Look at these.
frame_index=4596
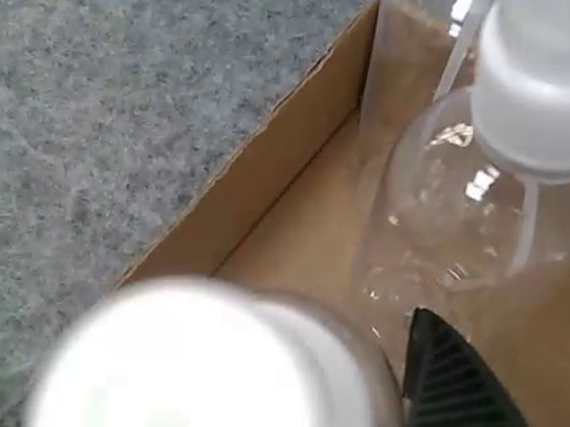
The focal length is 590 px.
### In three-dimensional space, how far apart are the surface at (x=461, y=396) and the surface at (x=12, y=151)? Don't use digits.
Twenty-four centimetres.

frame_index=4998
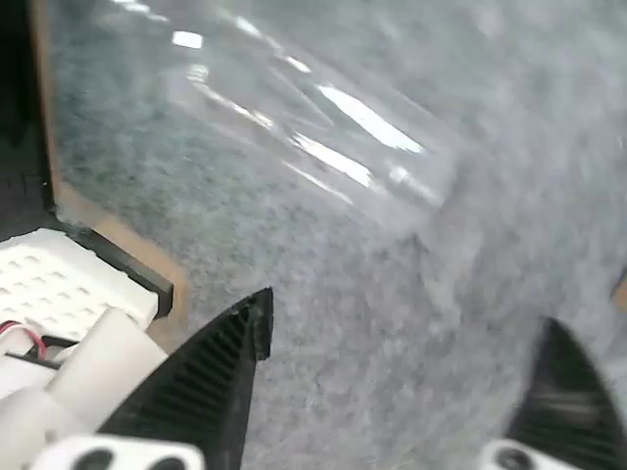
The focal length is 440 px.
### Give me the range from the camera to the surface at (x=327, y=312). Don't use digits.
Twenty centimetres.

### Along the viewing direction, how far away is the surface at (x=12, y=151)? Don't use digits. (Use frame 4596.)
Twenty-seven centimetres.

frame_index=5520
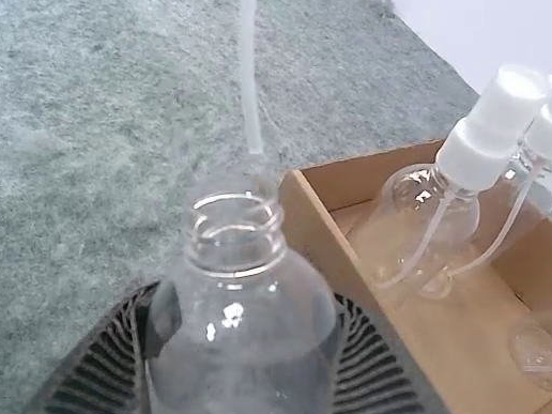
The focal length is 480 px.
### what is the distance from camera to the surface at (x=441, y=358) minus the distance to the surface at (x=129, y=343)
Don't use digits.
Twenty centimetres.

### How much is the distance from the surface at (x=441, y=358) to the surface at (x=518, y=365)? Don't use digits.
Five centimetres.

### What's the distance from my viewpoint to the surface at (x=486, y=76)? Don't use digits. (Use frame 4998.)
Fifteen centimetres.

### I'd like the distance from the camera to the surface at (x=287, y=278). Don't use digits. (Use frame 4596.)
Twenty-six centimetres.

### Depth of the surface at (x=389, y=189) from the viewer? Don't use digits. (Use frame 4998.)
Seventeen centimetres.

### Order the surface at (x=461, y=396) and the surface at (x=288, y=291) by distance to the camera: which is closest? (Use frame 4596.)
The surface at (x=461, y=396).

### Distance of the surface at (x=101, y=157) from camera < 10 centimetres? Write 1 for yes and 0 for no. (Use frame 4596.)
0

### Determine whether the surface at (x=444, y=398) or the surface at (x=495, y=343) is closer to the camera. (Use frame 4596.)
The surface at (x=444, y=398).

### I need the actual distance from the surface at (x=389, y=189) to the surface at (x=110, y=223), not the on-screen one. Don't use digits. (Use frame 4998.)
Twelve centimetres.

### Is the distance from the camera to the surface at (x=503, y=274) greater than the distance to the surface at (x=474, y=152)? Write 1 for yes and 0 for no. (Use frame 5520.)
1

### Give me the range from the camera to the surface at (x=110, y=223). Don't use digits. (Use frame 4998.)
Nineteen centimetres.

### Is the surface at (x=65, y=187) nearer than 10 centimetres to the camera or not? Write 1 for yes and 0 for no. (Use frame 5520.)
0

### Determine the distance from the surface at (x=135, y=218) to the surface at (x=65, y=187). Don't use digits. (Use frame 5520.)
Four centimetres.

